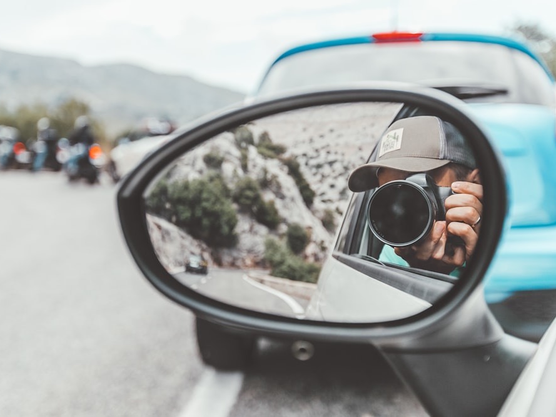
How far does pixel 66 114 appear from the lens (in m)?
46.0

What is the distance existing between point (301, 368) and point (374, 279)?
165 cm

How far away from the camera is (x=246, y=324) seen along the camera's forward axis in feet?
4.57

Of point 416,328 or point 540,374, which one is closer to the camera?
point 540,374

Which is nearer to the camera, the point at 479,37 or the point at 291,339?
the point at 291,339

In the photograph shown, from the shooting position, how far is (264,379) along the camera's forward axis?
2.52 m

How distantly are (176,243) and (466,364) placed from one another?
0.82m

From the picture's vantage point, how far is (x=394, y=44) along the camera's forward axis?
228 cm

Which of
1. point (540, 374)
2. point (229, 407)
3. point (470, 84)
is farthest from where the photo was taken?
point (229, 407)

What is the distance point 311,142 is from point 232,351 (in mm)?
1676

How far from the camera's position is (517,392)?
91 cm

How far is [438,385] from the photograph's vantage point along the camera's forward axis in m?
1.19

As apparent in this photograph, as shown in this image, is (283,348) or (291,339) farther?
(283,348)

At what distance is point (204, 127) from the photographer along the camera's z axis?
140 centimetres

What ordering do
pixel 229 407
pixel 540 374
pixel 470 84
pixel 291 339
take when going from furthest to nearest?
pixel 229 407, pixel 470 84, pixel 291 339, pixel 540 374

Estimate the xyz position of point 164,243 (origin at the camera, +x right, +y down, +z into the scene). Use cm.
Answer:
(-33, 10, 145)

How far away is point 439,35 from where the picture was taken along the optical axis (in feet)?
7.23

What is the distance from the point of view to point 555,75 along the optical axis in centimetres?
215

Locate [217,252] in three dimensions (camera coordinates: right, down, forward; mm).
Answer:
(-161, 116, 1328)

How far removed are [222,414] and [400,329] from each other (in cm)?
129

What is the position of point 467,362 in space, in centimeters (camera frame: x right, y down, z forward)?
(46, 37, 120)

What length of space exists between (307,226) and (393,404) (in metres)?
1.45

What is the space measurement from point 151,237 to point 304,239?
544 mm
